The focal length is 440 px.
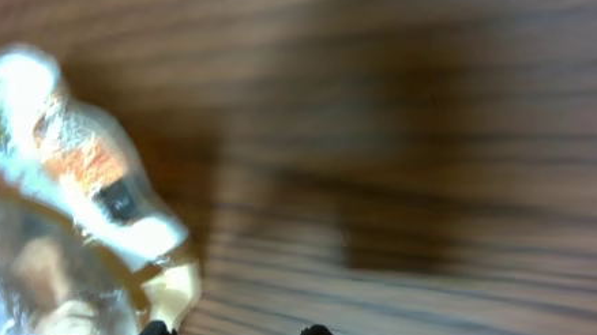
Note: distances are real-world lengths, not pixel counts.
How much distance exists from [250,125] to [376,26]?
3.7 cm

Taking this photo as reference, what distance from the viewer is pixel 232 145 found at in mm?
111

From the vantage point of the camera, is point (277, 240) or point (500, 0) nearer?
point (500, 0)

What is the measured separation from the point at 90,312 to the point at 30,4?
85 millimetres

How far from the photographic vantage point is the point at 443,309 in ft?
0.357

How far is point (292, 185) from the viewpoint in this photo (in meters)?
0.110

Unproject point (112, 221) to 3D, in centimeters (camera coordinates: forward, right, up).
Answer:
(10.3, -4.6, -1.3)

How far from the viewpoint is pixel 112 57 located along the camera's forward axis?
0.373 feet

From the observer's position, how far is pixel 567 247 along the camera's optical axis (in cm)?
9.9

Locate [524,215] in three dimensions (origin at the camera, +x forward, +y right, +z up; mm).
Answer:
(100, 48, -10)

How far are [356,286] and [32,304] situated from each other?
82 mm

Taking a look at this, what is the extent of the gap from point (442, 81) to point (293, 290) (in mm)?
63

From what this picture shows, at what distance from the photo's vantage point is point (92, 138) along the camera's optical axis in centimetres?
9.9

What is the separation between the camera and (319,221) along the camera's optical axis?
4.37 inches

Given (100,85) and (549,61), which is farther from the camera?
(100,85)

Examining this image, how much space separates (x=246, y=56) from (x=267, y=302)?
0.065 m

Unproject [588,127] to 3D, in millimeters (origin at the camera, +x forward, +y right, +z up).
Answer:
(93, 56, 8)

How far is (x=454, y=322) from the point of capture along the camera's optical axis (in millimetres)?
109

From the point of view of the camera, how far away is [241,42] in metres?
0.105

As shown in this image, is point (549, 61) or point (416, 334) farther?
point (416, 334)

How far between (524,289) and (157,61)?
10.2cm
